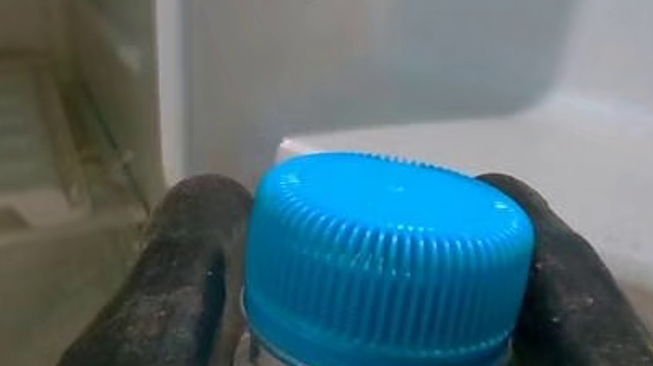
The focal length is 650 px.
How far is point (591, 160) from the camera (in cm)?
15.4
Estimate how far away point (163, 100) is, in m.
0.157
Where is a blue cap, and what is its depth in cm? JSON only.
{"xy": [388, 265], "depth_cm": 6.0}
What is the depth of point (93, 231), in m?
0.404
